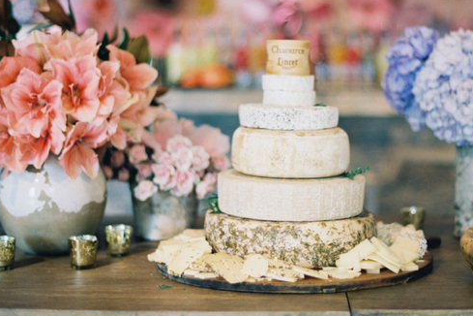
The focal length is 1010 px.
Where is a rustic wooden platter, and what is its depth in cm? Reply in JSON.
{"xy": [308, 281], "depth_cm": 180.4}
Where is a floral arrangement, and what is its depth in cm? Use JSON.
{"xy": [172, 159], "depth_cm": 219.3}
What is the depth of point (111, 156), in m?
2.208
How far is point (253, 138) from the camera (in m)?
1.905
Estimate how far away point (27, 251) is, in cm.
207.9
